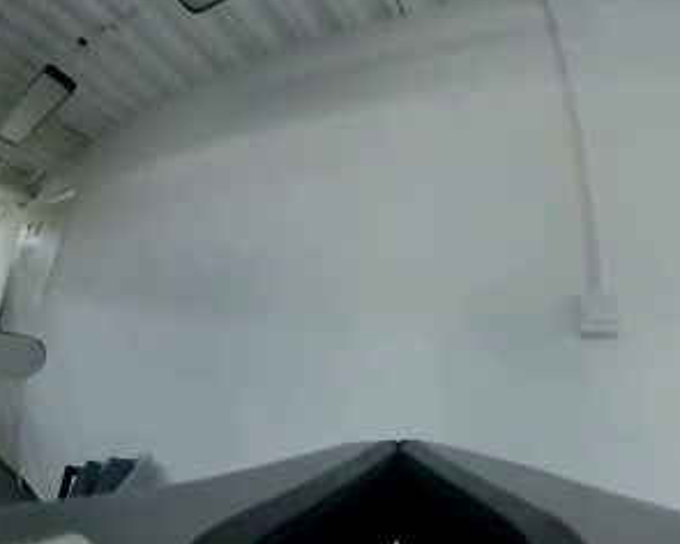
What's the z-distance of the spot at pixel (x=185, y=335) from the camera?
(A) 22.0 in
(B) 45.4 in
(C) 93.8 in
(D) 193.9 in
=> (B) 45.4 in
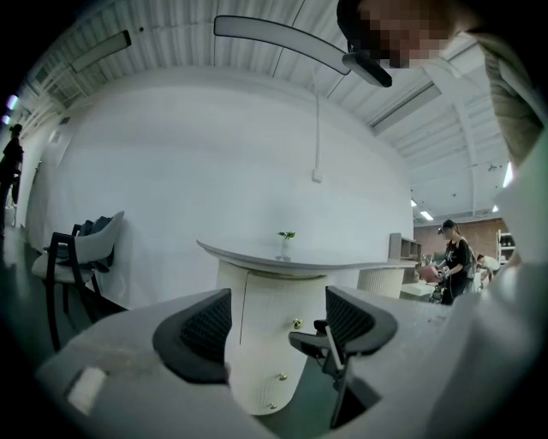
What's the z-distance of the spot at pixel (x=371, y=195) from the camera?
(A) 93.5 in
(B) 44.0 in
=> (B) 44.0 in
